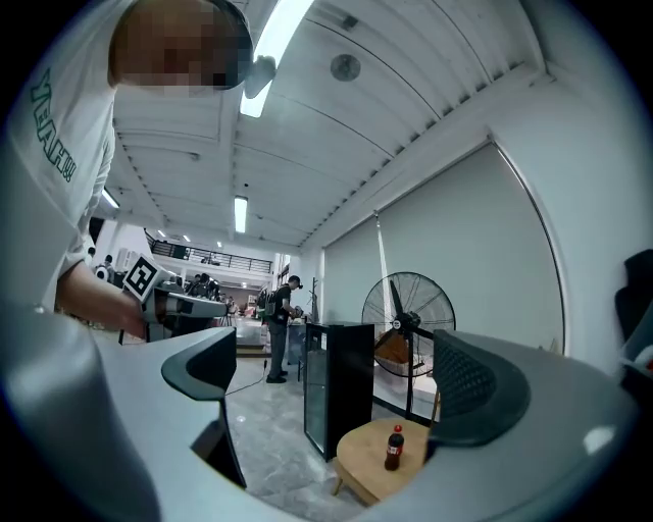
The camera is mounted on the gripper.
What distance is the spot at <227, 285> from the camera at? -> It's about 453.9 cm away.
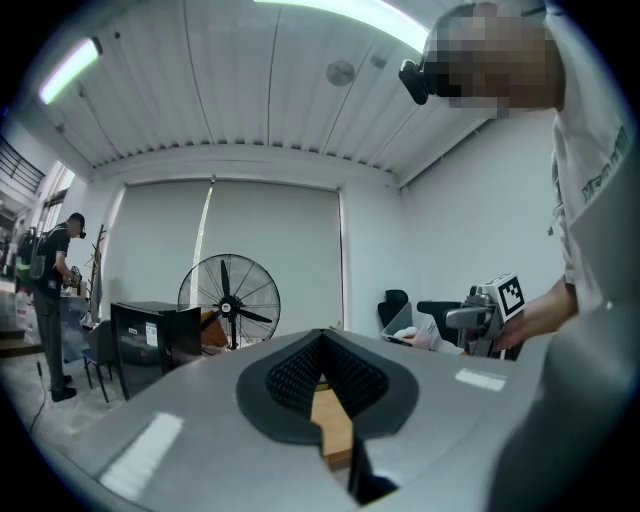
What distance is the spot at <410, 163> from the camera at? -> It's about 181.8 cm away.
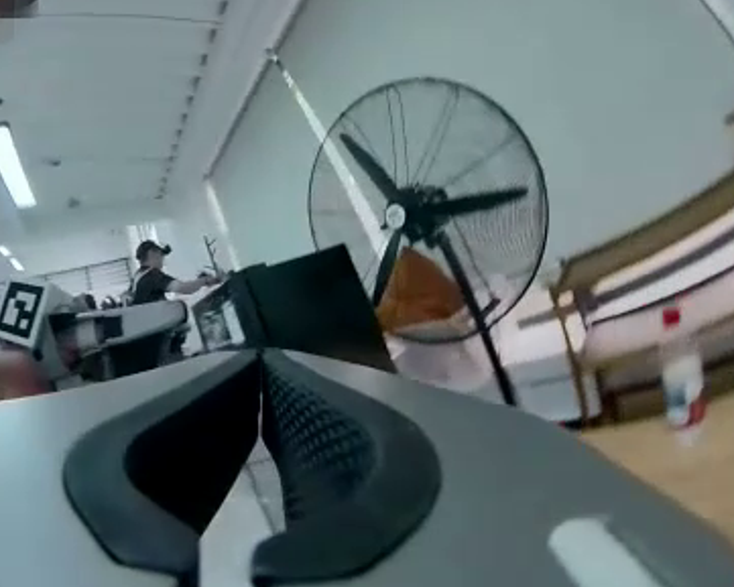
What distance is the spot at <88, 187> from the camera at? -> It's about 230.2 cm away.
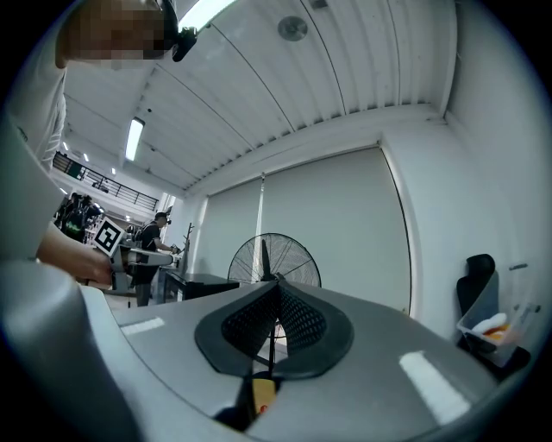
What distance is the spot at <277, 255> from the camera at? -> It's about 95.5 cm away.
